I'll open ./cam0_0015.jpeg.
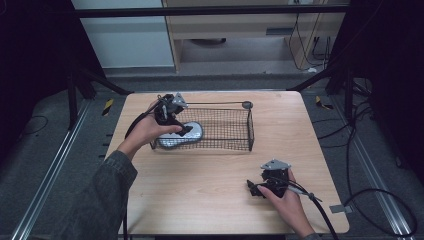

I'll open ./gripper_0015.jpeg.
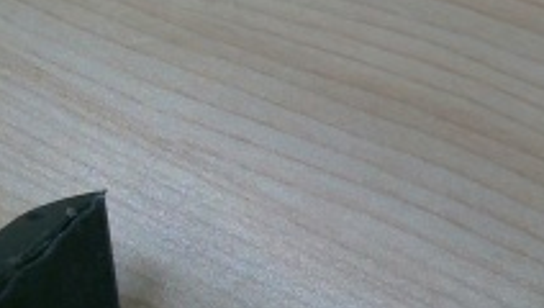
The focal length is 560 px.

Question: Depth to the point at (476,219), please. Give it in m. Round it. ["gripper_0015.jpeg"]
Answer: 0.11 meters

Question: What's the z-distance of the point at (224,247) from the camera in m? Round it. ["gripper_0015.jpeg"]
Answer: 0.11 meters

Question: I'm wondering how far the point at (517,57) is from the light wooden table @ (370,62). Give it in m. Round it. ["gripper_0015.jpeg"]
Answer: 0.03 meters

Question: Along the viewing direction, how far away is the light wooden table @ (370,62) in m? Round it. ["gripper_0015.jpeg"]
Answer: 0.12 meters

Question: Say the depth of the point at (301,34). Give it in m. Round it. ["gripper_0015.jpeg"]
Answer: 0.13 meters

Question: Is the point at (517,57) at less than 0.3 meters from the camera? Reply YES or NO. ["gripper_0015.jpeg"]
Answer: YES

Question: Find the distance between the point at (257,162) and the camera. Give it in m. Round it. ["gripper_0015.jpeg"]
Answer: 0.12 meters

